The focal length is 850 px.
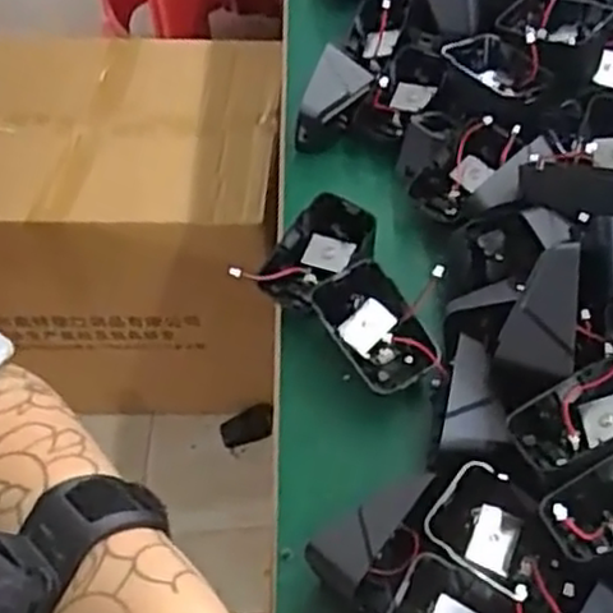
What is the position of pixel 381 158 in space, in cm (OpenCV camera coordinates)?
(5.1, -9.5, 55.4)

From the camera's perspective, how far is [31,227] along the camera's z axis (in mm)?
1027

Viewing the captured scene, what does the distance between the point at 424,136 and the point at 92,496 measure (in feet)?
1.02

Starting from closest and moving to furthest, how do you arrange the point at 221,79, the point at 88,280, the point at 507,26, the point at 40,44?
1. the point at 507,26
2. the point at 88,280
3. the point at 221,79
4. the point at 40,44

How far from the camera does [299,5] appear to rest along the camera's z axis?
698 mm

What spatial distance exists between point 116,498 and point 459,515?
0.471 feet

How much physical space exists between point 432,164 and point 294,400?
0.584 ft

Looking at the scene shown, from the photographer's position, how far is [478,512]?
362 millimetres

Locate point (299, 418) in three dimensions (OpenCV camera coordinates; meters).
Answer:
(-0.002, 0.058, 0.439)

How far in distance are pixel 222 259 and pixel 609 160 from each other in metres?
0.62

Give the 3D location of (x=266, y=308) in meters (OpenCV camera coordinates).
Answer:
(-0.046, 0.004, 1.102)

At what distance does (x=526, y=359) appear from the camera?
38.2 centimetres

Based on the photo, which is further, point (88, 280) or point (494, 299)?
point (88, 280)

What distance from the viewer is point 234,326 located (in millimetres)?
1141

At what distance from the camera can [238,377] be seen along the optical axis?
1.22 m

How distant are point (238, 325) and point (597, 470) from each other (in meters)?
0.82

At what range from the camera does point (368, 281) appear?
45.0cm

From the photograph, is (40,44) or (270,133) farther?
(40,44)

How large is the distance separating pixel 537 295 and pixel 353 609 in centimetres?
16.3

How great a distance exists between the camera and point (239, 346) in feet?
3.84

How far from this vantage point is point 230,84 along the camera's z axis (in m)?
1.19

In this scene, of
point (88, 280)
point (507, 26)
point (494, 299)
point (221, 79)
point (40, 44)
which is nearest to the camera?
point (494, 299)

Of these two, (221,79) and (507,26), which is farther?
(221,79)
